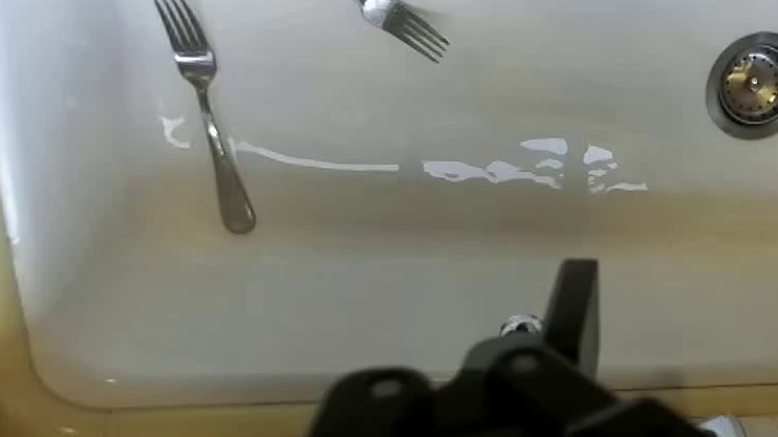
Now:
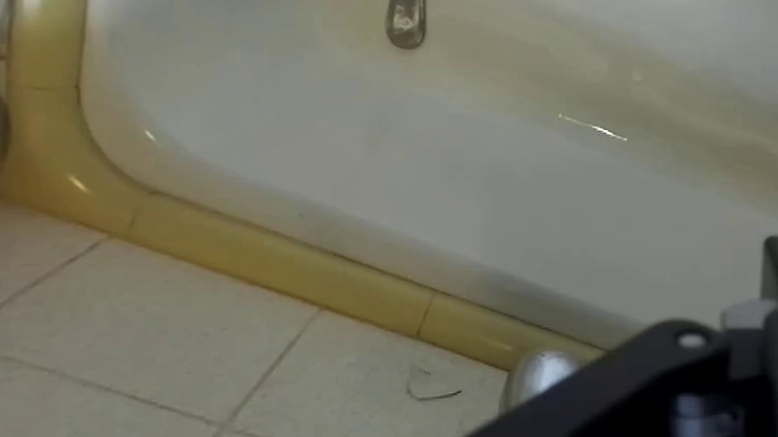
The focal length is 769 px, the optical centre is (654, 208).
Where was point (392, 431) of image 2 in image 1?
out of view
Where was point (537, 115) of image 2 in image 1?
[360, 244]
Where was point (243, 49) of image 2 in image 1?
[128, 283]
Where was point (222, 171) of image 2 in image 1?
[154, 378]
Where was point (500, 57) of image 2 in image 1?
[318, 213]
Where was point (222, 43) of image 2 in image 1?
[113, 287]
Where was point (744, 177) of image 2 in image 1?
[524, 234]
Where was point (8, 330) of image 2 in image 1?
out of view
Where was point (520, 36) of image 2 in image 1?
[327, 195]
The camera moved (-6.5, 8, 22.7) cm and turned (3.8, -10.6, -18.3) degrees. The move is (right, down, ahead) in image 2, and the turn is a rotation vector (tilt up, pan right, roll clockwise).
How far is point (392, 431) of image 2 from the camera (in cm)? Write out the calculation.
Same point in image 1: out of view, so can't triangulate
Estimated depth ~ 35.4 cm
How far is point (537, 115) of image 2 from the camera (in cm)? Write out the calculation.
Same point in image 1: (360, 244)
Lens distortion: small
Corrected for the turn = (360, 244) rotated by (-3.8, 10.6, 18.3) degrees = (507, 224)
Disparity in y = 224 - 115 = 109 px
Pixels from centre = 224 - 208 = 16 px
Depth = (focal length * move down - pixels from centre * move ahead) / disparity = (769 * 8 - 16 * 22.7) / 109 = (6152 - 363.2) / 109 = 5788.8 / 109 = 53.1 cm
